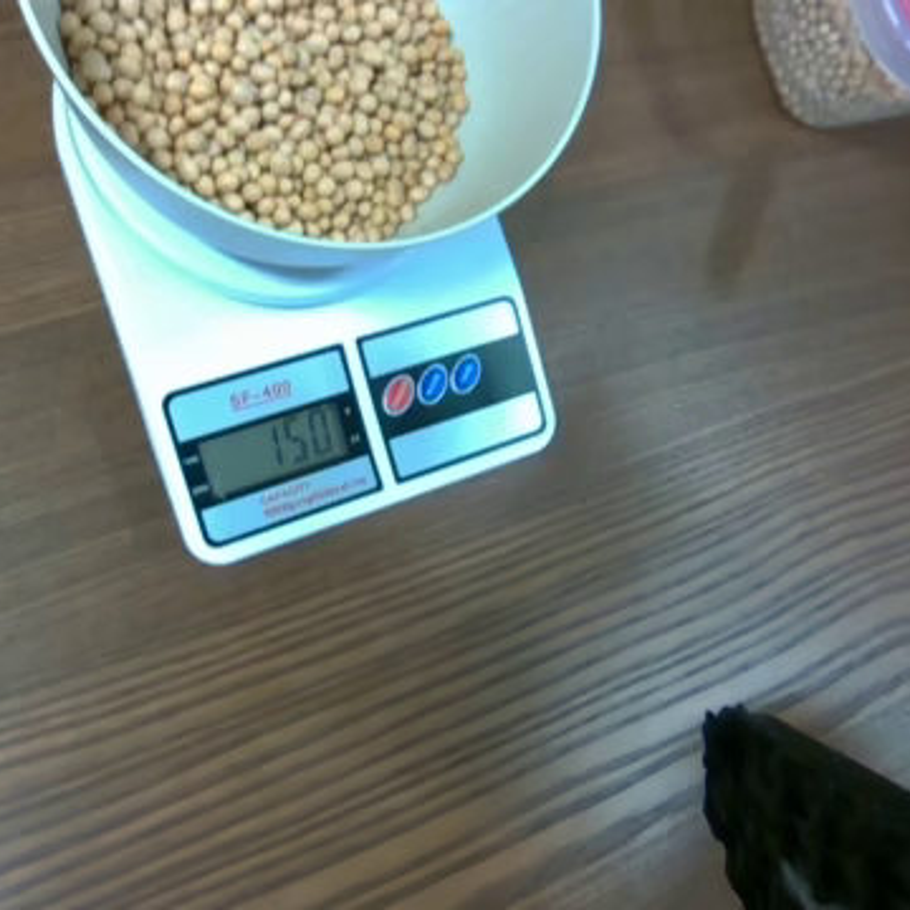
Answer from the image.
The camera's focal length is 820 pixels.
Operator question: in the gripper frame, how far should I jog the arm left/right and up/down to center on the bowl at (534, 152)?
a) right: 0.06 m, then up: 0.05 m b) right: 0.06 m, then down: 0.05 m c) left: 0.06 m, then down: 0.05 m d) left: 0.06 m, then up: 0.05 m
a
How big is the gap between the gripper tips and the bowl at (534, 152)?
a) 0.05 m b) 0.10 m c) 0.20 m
c
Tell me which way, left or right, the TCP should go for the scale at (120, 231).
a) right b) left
b
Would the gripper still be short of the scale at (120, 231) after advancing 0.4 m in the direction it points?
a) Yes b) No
b
